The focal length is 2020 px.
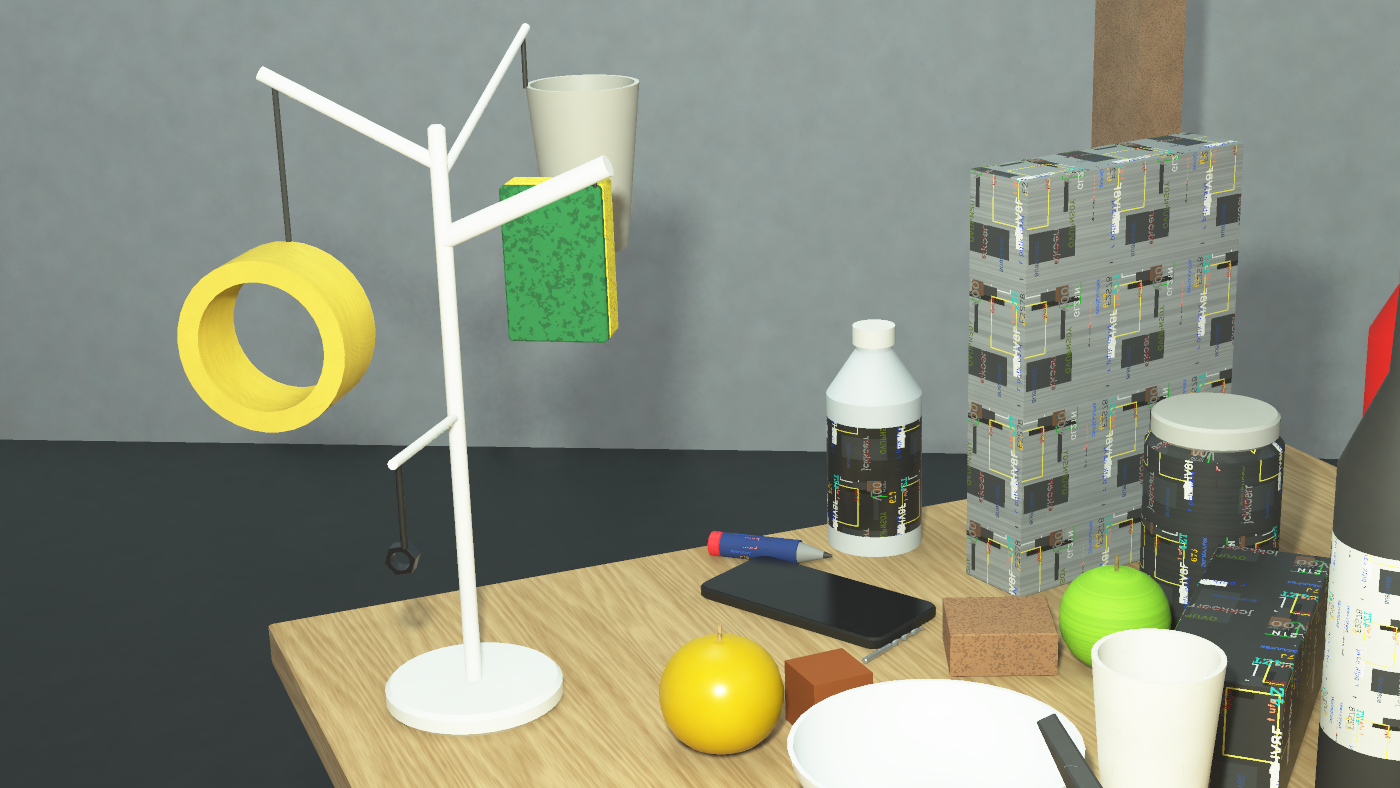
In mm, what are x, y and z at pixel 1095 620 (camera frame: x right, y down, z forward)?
(238, 136, 1214)

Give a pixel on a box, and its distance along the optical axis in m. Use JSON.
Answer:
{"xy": [1089, 341], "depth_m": 1.332}

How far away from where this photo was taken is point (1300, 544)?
56.36 inches

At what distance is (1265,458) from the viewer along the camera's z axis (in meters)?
1.243

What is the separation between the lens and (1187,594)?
4.163ft

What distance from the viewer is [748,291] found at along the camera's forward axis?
3959 millimetres

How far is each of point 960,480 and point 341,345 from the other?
2.822 m

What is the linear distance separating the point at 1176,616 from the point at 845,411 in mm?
271

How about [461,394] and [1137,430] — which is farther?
[1137,430]

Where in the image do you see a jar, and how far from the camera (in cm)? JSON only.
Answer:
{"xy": [1207, 486], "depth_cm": 124.3}

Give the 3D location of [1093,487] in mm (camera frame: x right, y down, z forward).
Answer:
(266, 63, 1368)

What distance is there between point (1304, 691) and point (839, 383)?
41.2 centimetres

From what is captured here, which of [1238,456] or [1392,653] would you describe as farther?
[1238,456]

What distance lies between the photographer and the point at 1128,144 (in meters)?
1.374

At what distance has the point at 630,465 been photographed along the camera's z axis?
3992 millimetres

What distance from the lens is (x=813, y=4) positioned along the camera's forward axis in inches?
148.63

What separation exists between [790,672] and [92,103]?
10.469 feet

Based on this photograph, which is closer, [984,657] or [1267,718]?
[1267,718]

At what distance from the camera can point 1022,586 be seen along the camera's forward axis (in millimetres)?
1352
